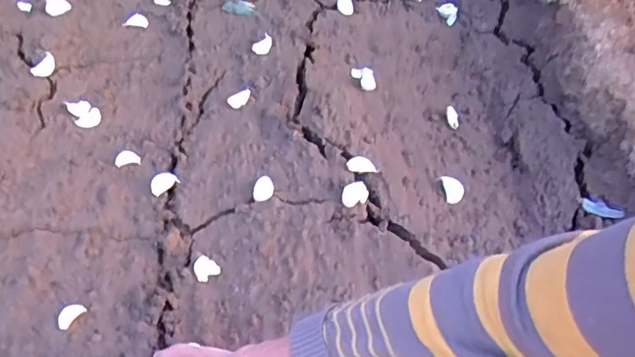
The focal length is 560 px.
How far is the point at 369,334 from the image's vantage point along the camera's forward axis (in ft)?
1.22

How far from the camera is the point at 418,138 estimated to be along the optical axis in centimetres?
80.7

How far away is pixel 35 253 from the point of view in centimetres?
62.2

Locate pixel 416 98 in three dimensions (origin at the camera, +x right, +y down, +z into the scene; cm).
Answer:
(15.4, -12.5, 86.6)

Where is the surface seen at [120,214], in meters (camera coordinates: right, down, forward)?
(-0.239, 0.044, 0.675)

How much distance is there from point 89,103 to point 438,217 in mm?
506

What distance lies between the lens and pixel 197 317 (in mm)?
603

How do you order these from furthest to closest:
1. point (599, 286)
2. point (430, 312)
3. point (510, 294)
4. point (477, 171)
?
point (477, 171) > point (430, 312) > point (510, 294) > point (599, 286)

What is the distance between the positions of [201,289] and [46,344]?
0.16m

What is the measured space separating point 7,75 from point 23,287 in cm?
35.1

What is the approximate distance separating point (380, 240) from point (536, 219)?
21.8 cm

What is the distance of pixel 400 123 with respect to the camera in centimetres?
82.7

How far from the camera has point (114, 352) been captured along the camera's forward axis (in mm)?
573

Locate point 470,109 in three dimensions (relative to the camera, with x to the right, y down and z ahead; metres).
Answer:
(0.236, -0.107, 0.859)

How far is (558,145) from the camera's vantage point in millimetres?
769

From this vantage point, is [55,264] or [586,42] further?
[586,42]

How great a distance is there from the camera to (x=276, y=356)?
0.44 m

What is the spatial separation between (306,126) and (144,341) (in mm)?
351

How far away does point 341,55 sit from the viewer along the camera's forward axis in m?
0.90

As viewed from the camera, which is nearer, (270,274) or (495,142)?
(270,274)

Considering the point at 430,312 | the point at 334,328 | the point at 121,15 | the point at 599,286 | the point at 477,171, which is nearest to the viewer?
the point at 599,286

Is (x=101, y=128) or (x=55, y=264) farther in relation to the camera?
(x=101, y=128)

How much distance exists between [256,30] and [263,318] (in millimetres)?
499
